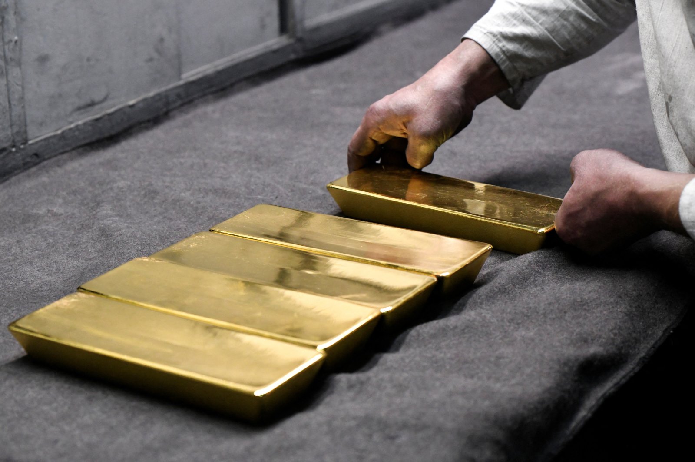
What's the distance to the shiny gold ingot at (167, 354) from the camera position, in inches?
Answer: 34.2 inches
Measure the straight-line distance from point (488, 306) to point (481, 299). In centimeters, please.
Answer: 1.3 centimeters
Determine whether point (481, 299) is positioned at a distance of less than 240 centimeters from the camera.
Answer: yes
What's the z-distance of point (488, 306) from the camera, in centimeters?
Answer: 98.3 centimeters
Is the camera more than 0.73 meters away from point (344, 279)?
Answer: yes
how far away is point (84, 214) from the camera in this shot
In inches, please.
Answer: 47.2 inches
